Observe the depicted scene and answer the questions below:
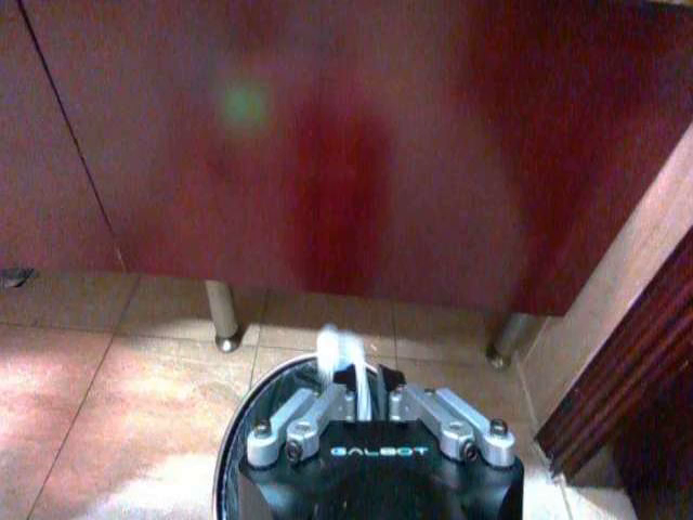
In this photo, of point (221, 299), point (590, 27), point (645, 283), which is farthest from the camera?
point (221, 299)

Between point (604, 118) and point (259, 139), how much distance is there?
425 mm

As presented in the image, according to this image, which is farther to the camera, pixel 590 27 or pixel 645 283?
pixel 645 283

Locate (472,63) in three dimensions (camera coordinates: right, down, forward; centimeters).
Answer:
(14.0, -17.2, 39.1)

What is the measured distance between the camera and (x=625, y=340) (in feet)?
1.623

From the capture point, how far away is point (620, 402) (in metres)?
0.520

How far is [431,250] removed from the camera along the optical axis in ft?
1.793

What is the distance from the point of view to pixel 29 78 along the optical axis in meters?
0.418

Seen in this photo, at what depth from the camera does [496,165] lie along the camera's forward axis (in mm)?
459

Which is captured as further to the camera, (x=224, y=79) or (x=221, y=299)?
(x=221, y=299)

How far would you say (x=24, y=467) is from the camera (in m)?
0.623

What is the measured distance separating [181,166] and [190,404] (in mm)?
393

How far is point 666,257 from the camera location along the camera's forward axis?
43.7cm

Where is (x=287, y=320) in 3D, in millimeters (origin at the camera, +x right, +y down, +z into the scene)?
(-139, 90, 822)

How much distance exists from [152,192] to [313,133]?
24.7 centimetres

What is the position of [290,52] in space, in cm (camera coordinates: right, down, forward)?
(-6.3, -18.1, 39.1)

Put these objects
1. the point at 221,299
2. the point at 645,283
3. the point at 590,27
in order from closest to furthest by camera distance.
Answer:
the point at 590,27, the point at 645,283, the point at 221,299

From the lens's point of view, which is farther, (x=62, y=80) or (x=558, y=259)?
(x=558, y=259)

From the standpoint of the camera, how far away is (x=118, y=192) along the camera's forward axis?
501 millimetres

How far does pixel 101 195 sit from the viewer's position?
1.659 ft

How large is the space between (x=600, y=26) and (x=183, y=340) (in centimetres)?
81.0

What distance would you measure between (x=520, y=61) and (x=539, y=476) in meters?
0.582

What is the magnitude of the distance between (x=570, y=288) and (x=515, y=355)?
0.241 m
